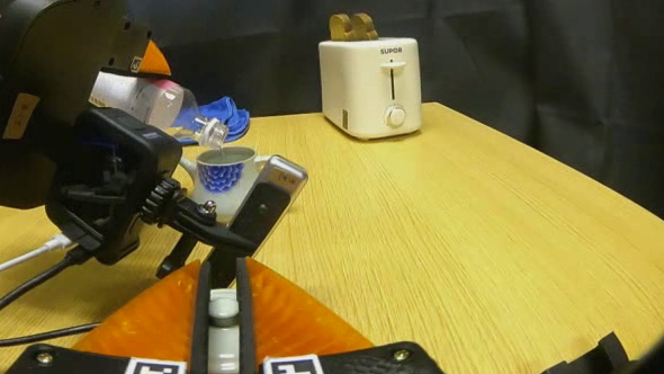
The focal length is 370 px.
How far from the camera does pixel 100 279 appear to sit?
0.778ft

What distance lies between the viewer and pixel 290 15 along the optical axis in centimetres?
64.2

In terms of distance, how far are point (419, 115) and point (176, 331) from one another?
530mm

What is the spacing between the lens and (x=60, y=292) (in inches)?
8.35

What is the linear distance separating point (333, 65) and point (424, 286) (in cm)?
46.1

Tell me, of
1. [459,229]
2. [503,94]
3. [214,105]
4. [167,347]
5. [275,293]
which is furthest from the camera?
[503,94]

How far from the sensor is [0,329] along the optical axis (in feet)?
0.509

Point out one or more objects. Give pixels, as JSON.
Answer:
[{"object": "lid knob", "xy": [224, 310]}]

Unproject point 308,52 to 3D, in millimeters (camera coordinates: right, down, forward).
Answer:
(-38, -306, 685)

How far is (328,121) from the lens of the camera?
69.0cm

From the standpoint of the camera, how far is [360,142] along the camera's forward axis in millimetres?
551

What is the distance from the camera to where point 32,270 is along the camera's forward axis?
0.218 m

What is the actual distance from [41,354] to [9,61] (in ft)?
0.401

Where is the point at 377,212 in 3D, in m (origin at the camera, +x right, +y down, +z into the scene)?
(0.045, 0.029, 0.351)

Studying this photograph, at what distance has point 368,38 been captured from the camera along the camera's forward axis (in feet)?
1.811

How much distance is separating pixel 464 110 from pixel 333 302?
70.2 cm

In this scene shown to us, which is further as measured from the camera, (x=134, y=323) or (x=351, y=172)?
(x=351, y=172)

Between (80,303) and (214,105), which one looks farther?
(214,105)
